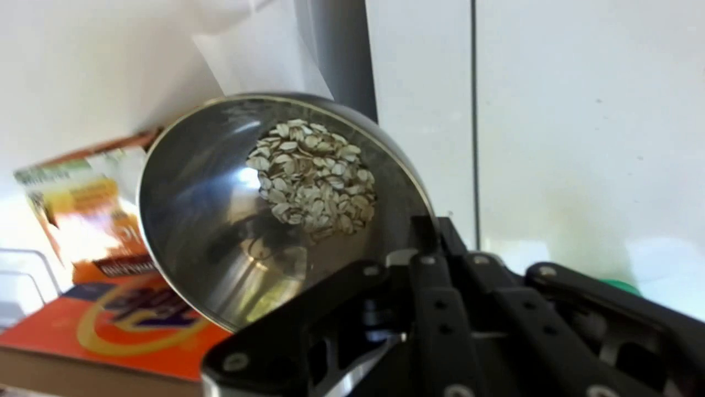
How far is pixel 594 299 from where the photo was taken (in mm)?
107

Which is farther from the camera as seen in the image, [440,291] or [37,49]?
[37,49]

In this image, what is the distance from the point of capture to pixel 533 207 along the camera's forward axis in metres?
0.36

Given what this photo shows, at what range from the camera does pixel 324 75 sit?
0.37 metres

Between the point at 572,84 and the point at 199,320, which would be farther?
the point at 199,320

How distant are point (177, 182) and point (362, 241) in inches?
3.53

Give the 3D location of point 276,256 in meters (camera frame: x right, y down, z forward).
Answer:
(-0.041, 0.029, 0.209)

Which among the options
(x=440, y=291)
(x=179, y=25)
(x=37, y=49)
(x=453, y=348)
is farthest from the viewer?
(x=37, y=49)

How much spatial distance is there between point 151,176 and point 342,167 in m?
0.08

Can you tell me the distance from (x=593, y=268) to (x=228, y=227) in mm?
326

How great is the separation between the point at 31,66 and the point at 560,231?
1.888ft

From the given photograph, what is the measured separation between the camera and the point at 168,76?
0.41 m

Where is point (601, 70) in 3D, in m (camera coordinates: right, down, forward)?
(0.186, -0.098, 0.306)

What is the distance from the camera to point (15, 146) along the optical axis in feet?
1.65

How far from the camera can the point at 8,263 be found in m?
0.59

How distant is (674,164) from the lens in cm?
31.5

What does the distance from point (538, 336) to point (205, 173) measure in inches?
5.98

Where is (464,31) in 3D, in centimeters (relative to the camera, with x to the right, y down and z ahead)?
(8.7, -13.5, 32.3)

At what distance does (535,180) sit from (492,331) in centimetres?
28.0

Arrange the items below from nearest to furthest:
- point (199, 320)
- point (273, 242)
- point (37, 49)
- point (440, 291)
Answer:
point (440, 291) < point (273, 242) < point (199, 320) < point (37, 49)

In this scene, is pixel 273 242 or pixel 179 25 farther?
pixel 179 25

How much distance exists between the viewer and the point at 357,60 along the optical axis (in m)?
0.36

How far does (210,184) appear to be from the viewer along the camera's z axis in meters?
0.19
